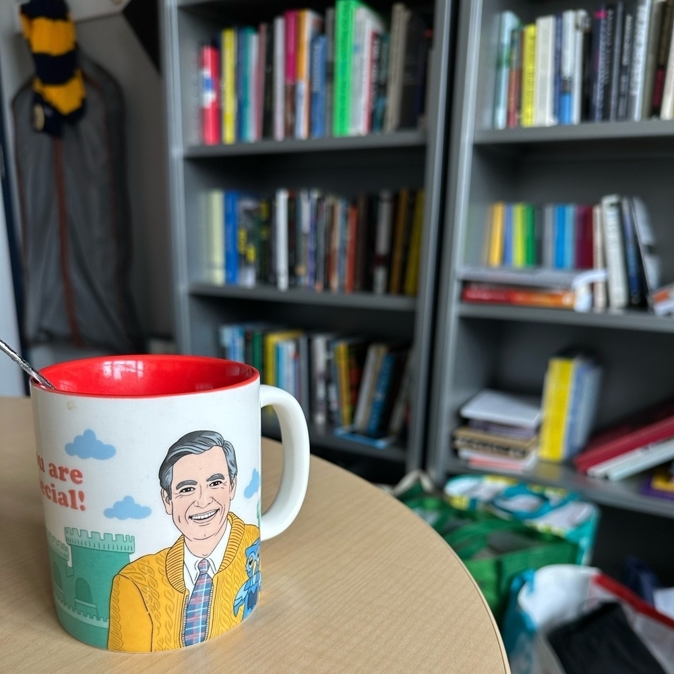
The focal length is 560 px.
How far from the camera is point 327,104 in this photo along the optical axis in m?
1.38

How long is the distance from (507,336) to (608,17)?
2.61 feet

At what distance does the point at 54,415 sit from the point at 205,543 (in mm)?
109

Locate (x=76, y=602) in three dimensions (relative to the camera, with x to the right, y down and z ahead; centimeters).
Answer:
(-15, 15, 32)

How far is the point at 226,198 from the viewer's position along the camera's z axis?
159 centimetres

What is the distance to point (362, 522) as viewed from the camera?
47 cm

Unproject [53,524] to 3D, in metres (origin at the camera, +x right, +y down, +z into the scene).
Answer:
(-0.16, 0.11, 0.32)

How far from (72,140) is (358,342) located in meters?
1.25

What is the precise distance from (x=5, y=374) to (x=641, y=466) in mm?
2223

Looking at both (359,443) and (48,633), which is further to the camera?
(359,443)

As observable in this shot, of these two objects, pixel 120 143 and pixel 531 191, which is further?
pixel 120 143

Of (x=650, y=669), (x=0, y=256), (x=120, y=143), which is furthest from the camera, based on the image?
(x=0, y=256)

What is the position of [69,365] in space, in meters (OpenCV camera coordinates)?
(-0.18, 0.02, 0.36)

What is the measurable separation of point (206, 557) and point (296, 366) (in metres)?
1.28

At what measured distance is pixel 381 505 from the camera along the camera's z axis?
0.50 metres

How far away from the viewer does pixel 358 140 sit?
1289 mm

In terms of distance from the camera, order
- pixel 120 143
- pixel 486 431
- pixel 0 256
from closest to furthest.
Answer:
pixel 486 431 → pixel 120 143 → pixel 0 256

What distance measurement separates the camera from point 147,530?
30 cm

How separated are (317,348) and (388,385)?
0.23 meters

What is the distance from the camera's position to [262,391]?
0.36 meters

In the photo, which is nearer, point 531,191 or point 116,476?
point 116,476

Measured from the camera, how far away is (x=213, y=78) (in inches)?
59.2

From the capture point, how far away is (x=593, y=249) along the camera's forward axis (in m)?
1.26
